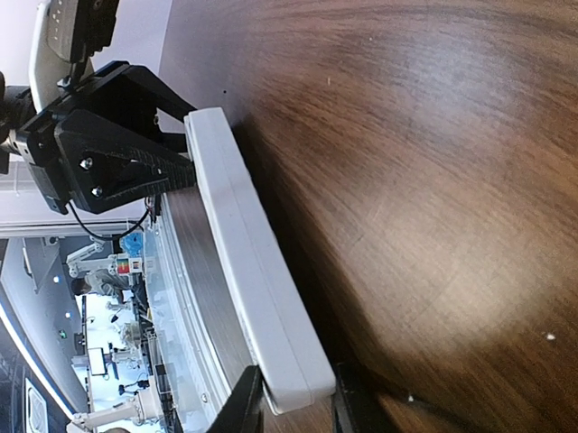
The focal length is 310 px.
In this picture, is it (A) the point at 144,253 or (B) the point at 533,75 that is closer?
(B) the point at 533,75

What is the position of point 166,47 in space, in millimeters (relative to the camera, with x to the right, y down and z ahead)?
(-232, -306, 470)

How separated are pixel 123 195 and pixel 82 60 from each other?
0.265ft

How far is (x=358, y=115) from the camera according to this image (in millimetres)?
84

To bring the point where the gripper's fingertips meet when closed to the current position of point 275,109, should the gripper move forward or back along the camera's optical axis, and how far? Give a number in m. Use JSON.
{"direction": "forward", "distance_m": 0.033}

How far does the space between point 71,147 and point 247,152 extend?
0.095m

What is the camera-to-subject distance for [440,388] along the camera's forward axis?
0.201 feet

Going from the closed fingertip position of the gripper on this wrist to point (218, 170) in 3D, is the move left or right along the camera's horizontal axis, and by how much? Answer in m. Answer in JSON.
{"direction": "left", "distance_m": 0.034}

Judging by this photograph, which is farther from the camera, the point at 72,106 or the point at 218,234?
the point at 72,106

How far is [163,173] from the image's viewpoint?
0.517 ft

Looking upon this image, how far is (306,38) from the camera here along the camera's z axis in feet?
0.337

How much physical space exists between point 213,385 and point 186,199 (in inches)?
7.02

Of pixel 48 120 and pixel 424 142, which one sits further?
pixel 48 120

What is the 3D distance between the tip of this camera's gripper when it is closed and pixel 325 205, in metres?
0.059

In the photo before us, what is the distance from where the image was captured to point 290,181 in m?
0.117

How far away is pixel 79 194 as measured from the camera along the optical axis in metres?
0.151

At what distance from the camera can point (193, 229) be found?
26.2cm

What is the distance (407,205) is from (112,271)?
1517 mm

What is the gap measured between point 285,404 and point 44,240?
1130 millimetres

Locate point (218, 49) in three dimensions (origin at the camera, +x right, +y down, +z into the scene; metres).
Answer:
(-0.054, -0.119, 0.194)

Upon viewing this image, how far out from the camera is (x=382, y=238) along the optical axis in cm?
7.9

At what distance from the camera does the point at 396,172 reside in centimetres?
7.4

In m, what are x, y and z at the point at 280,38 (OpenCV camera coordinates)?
(-0.006, -0.078, 0.119)

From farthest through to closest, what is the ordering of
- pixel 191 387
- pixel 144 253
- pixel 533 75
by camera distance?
pixel 144 253
pixel 191 387
pixel 533 75

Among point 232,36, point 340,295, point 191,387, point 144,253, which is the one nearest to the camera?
point 340,295

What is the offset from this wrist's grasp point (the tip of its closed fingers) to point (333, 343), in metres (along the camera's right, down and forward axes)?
(0.012, -0.011, 0.006)

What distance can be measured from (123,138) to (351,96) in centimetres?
11.5
